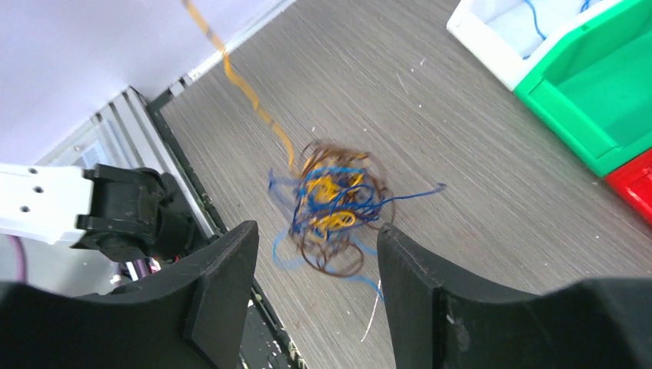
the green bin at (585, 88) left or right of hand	right
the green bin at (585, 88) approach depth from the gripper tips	23 centimeters
